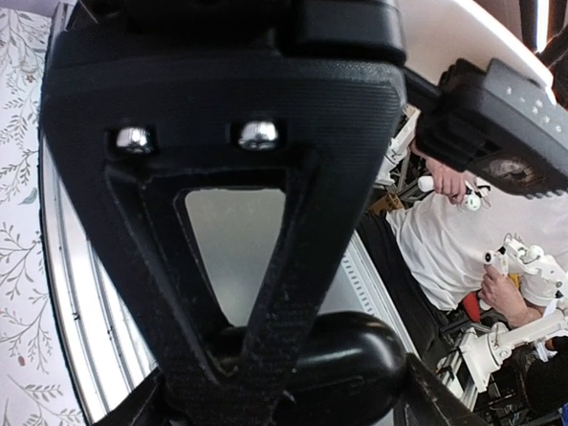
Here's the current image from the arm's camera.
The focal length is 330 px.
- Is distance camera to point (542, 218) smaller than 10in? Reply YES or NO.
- NO
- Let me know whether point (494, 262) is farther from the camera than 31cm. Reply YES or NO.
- YES
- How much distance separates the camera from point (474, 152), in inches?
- 3.5in
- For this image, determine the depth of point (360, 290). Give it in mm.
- 571mm
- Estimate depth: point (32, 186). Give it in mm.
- 263mm
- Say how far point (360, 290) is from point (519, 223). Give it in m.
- 0.515m
